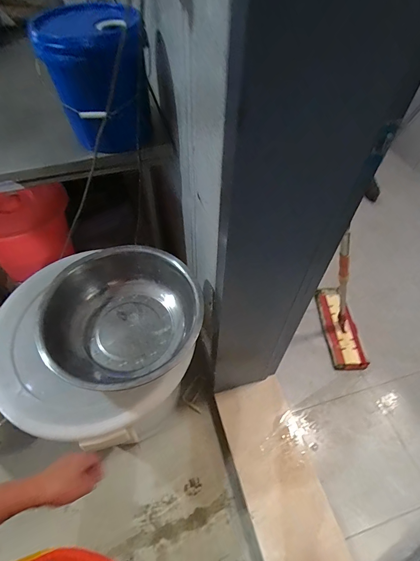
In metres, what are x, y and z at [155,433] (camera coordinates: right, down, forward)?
(-0.192, 0.546, 1.153)

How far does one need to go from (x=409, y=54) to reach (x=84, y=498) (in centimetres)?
133.6

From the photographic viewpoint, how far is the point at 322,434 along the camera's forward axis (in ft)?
3.892

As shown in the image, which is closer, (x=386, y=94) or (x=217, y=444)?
(x=386, y=94)

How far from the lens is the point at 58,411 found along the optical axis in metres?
0.733

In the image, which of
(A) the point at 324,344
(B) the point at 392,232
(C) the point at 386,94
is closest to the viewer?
(C) the point at 386,94

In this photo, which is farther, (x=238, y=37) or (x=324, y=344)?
(x=324, y=344)

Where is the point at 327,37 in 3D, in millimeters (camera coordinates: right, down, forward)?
(135, -279, 373)

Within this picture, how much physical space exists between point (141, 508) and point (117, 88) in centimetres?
119.5

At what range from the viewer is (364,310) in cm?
147.7

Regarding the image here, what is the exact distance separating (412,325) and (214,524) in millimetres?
1119

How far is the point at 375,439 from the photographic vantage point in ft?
3.878

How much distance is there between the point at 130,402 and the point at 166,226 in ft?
3.287

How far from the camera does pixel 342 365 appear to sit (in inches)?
51.21

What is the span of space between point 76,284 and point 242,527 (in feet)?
2.934

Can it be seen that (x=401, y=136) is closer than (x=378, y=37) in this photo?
No

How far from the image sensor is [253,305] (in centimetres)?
75.6

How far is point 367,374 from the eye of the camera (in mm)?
1308

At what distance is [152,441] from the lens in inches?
44.97

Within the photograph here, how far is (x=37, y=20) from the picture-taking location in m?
0.601

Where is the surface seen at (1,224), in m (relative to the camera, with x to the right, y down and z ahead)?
(-0.742, -0.199, 1.151)

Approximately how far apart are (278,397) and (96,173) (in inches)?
38.79

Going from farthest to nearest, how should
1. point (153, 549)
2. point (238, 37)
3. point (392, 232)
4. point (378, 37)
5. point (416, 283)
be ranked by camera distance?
point (392, 232) > point (416, 283) > point (153, 549) > point (378, 37) > point (238, 37)
